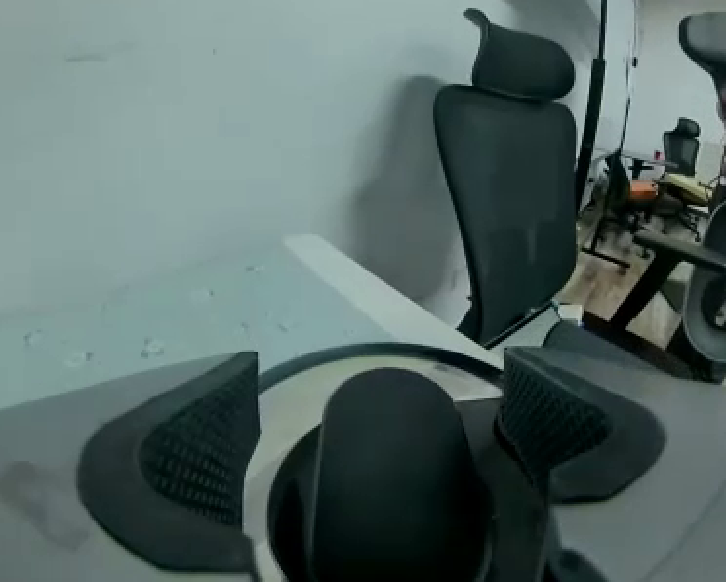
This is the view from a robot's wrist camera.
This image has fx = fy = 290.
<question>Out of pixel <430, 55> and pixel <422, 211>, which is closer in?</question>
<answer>Comparing how far pixel <430, 55> and pixel <422, 211> are from the camera, the nearer is pixel <430, 55>.</answer>
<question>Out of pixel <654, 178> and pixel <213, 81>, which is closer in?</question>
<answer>Comparing how far pixel <654, 178> and pixel <213, 81> are from the camera, the nearer is pixel <213, 81>.</answer>
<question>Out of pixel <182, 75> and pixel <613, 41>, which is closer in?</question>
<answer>Comparing how far pixel <182, 75> and pixel <613, 41> are from the camera, the nearer is pixel <182, 75>.</answer>
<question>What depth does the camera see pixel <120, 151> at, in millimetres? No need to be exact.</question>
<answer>From where the picture was taken, pixel <120, 151> is about 294 millimeters away.</answer>
